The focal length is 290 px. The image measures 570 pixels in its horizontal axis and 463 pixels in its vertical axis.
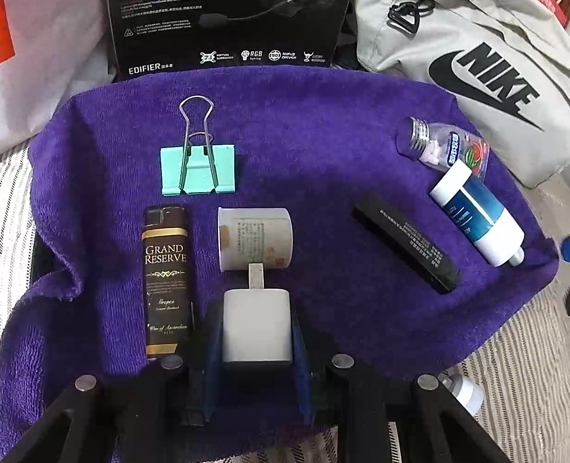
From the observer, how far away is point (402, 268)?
6.14 inches

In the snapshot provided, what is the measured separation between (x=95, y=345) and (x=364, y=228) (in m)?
0.155

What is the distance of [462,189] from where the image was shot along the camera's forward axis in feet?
0.532

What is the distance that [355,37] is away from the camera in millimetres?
271

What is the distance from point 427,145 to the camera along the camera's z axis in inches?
7.39

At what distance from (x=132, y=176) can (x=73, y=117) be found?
60 millimetres

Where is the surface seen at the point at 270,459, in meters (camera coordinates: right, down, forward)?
(-0.003, 0.103, 0.099)

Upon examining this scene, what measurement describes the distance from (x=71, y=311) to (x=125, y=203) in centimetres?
7.0

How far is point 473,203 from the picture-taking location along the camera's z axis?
0.159 metres

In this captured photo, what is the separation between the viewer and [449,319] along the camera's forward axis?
0.145 metres

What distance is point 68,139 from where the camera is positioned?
0.402ft

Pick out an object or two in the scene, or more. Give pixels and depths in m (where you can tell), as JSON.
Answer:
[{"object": "white charger plug", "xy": [256, 344], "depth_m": 0.096}, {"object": "clear bottle", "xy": [443, 145]}, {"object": "mint binder clip", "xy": [198, 170], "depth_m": 0.148}, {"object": "purple towel", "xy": [306, 122], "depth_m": 0.202}, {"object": "white roll", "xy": [255, 239], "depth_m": 0.123}, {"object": "grey Nike bag", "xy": [482, 71]}]

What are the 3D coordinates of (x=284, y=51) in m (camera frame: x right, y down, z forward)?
(0.003, -0.170, 0.232)

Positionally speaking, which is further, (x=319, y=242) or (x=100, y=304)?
(x=319, y=242)

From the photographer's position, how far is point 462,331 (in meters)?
0.137

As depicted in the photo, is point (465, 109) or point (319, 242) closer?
point (319, 242)

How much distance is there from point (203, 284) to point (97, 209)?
2.89 inches

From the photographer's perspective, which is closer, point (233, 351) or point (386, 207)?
point (233, 351)
